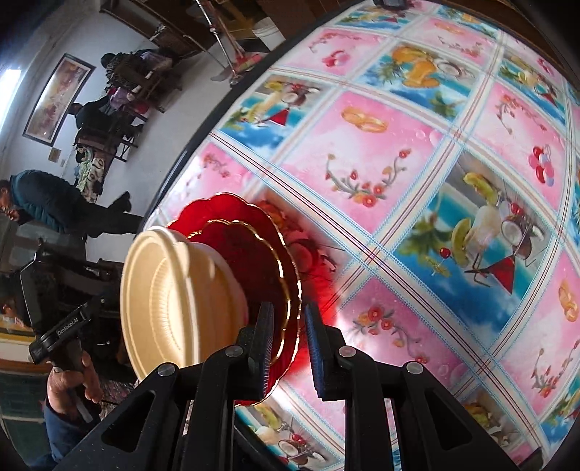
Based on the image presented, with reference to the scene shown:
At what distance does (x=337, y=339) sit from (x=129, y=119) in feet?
14.04

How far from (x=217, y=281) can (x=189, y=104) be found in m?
2.64

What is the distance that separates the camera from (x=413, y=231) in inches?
6.43

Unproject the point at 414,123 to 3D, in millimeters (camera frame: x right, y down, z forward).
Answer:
(128, -127, 170)

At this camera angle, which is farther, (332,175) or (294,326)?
(332,175)

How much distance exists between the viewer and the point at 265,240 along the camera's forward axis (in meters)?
0.19

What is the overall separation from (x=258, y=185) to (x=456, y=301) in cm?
23.0

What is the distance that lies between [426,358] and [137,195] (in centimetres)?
272.5

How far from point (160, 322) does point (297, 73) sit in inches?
14.59

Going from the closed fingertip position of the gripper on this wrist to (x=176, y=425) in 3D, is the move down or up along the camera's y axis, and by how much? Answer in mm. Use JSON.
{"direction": "down", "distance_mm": 17}

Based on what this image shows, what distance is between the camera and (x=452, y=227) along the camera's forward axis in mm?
147

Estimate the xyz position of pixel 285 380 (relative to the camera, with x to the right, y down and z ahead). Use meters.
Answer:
(-0.001, 0.127, 0.192)

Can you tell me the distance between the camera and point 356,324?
0.17 meters

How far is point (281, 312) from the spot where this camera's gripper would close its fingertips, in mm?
47

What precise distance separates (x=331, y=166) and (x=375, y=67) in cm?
16.6

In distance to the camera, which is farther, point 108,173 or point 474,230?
point 108,173

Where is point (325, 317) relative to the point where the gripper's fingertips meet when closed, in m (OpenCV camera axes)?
(0.033, 0.022, 0.057)

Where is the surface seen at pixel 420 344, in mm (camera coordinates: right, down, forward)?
(108, 76, 145)

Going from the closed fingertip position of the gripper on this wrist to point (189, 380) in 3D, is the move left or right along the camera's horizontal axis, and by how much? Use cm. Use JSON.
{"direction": "left", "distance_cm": 3.7}

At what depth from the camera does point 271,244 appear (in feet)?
0.59

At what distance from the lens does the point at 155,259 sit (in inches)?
7.33

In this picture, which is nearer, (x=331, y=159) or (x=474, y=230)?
(x=474, y=230)

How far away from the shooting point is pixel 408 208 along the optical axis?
0.549 ft

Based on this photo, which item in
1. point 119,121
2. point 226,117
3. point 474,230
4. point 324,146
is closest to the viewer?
point 474,230

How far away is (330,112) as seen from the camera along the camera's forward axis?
21.7cm

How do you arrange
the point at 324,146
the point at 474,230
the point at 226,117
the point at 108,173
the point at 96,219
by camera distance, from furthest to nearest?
the point at 108,173, the point at 96,219, the point at 226,117, the point at 324,146, the point at 474,230

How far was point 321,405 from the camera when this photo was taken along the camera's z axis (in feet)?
0.56
